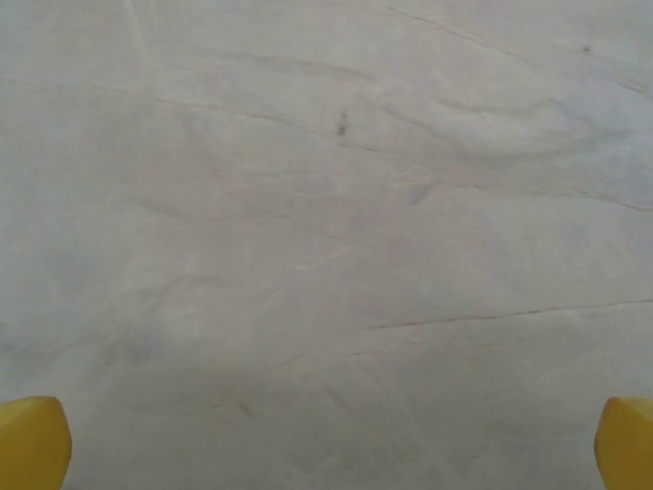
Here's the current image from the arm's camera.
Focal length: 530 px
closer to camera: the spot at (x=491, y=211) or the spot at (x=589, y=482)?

the spot at (x=589, y=482)

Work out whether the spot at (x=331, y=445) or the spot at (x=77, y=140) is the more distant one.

the spot at (x=77, y=140)

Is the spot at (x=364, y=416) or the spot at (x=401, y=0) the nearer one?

the spot at (x=364, y=416)

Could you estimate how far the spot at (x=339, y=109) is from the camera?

20.1 centimetres

